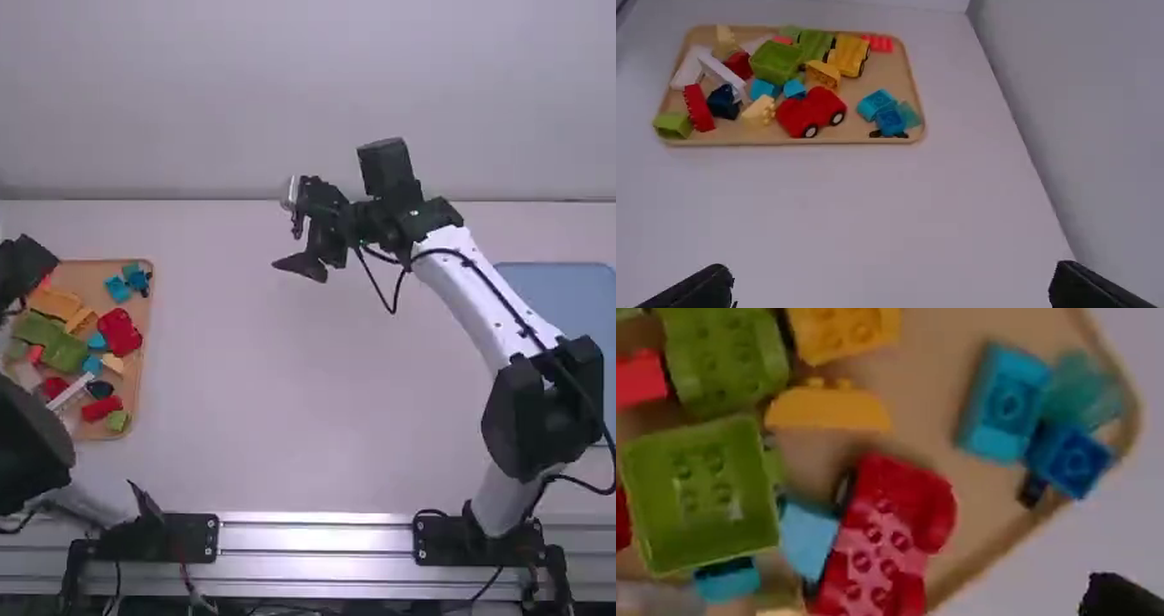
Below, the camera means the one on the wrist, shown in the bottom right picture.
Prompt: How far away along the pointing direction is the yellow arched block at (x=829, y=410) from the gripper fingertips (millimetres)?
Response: about 175 mm

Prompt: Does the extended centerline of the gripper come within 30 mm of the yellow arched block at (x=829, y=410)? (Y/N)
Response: N

